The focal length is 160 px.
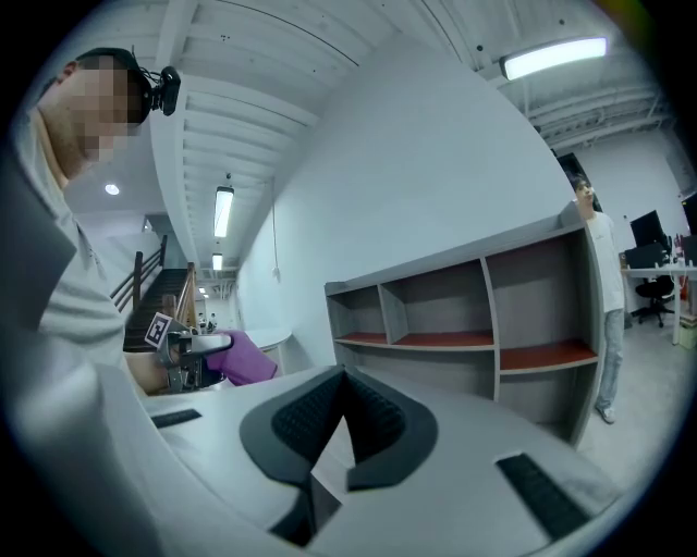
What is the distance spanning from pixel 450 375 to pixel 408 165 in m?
0.797

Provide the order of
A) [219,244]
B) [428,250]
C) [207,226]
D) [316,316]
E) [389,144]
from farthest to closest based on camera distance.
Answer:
[219,244]
[207,226]
[316,316]
[389,144]
[428,250]

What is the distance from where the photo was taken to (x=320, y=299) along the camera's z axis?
103.4 cm

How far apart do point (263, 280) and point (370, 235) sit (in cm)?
178.5

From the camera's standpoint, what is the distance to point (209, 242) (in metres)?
2.784

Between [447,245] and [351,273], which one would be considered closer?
[447,245]

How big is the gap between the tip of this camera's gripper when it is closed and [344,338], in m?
0.624

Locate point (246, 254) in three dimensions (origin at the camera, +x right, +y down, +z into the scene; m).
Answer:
(-1.966, -0.469, 2.847)

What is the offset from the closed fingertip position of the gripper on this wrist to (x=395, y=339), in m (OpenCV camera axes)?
(0.164, 0.153, 0.413)

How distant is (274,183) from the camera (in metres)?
1.698

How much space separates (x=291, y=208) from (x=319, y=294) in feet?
2.814

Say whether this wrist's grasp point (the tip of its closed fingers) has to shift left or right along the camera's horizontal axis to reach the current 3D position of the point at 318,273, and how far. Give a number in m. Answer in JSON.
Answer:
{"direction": "left", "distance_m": 0.189}

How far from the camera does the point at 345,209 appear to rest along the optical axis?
0.838 m

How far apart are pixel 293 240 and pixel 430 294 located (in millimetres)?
1141

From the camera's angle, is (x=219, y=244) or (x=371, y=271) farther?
(x=219, y=244)

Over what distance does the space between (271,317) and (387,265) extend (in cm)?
162.5

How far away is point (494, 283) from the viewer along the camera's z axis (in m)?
0.377

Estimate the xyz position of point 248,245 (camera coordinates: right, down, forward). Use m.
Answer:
(-1.800, -0.596, 2.661)

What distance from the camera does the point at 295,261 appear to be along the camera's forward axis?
1.286 metres

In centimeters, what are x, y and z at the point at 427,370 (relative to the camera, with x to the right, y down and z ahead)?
(28.9, 34.1, 52.7)

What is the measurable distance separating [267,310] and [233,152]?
1.850 meters

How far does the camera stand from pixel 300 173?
1.237 metres

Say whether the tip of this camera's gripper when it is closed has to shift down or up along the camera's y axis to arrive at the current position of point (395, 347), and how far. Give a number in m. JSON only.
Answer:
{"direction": "down", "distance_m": 0.164}

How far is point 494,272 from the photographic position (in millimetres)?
377

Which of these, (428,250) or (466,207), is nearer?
(466,207)

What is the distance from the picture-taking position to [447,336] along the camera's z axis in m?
0.444

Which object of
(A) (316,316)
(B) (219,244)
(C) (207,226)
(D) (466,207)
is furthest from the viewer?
(B) (219,244)
